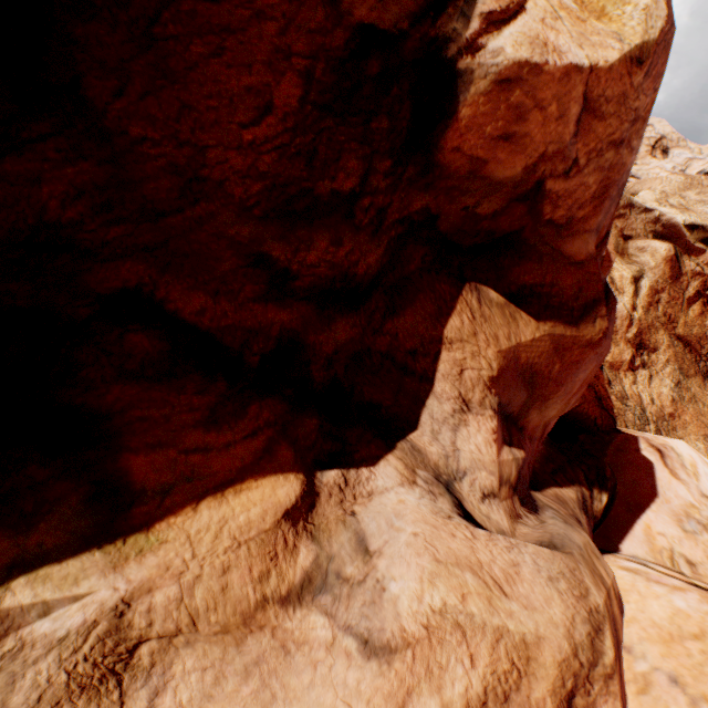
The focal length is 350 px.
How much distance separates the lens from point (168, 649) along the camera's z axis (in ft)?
6.80

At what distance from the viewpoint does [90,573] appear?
2115 mm

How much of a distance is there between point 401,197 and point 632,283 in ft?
44.5

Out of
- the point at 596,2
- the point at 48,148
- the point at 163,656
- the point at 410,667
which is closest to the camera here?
the point at 163,656

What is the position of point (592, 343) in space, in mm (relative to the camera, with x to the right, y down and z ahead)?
(3230, -142, 4797)

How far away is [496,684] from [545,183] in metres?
4.64

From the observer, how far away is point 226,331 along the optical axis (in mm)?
3125

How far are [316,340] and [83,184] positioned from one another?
226cm

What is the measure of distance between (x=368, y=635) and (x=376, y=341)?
2520mm

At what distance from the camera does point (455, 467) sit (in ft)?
11.3

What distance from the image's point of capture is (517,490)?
4.01m

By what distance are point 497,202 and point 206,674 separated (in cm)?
469

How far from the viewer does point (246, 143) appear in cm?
302

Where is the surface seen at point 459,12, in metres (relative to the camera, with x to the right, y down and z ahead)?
(0.96, -3.11, 3.22)

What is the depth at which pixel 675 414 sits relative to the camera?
1361 centimetres

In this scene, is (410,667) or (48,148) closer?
(410,667)

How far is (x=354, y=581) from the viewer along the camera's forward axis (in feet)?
8.31

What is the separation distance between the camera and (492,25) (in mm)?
3324

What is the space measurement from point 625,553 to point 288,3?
33.3ft

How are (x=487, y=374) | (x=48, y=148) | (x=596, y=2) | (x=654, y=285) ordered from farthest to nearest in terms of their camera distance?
(x=654, y=285), (x=596, y=2), (x=487, y=374), (x=48, y=148)

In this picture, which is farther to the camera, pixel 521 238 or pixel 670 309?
pixel 670 309

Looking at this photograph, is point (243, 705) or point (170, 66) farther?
point (170, 66)

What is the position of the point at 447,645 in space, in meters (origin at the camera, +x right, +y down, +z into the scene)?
(0.62, 1.92, 2.34)
